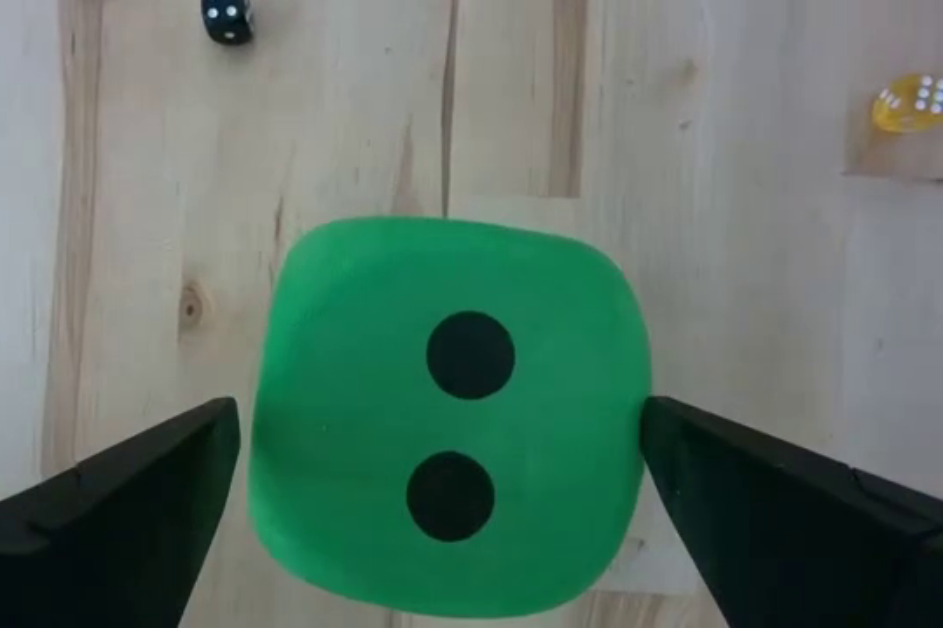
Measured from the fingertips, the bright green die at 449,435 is 4 mm away.
